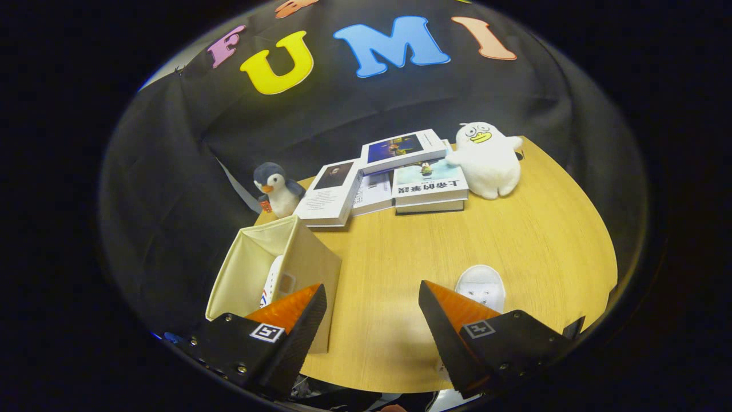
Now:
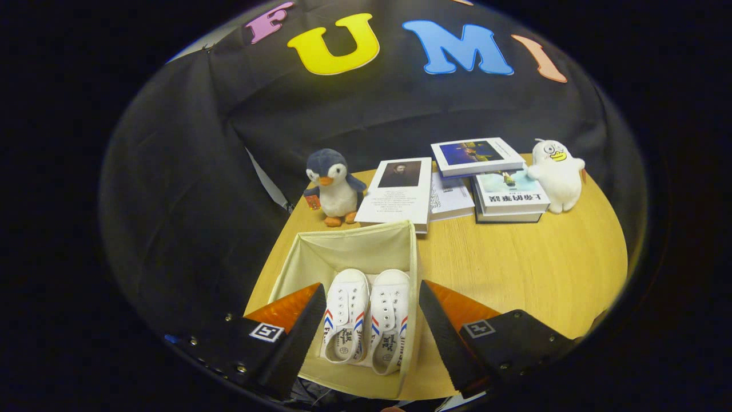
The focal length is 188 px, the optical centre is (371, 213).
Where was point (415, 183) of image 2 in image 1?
[341, 183]
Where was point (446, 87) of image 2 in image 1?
[380, 87]
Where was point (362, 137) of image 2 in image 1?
[312, 144]
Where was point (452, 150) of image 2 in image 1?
[378, 148]
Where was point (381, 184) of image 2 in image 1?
[316, 186]
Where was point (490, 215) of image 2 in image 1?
[402, 206]
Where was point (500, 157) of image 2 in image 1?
[420, 148]
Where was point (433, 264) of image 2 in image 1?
[349, 255]
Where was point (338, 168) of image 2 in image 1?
[275, 177]
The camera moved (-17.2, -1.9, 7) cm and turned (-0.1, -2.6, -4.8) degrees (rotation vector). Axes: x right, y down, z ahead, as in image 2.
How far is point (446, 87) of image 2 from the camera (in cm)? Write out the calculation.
Match in image 1: (380, 87)
Lens distortion: too large to triangulate
Estimated depth ~ 49.2 cm
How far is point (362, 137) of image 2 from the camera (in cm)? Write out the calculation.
Match in image 1: (312, 144)
Lens distortion: too large to triangulate
Estimated depth ~ 74.1 cm
